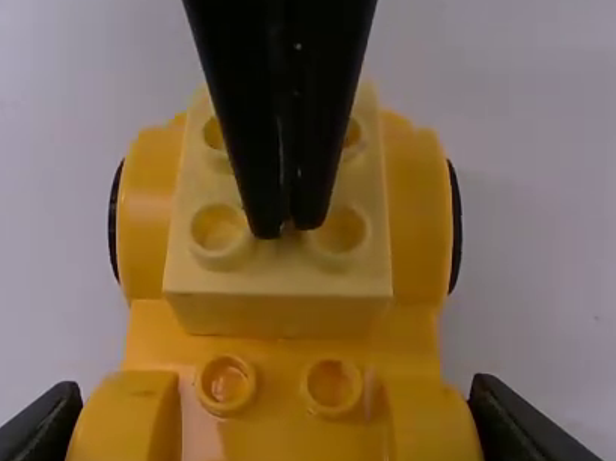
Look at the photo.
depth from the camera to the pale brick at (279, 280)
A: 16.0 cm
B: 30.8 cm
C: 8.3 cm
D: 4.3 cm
C
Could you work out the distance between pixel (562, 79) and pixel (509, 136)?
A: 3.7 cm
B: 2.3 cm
B
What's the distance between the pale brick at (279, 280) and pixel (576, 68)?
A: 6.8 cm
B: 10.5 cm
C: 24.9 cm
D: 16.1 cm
B
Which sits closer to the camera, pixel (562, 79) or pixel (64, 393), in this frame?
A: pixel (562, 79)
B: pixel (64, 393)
B
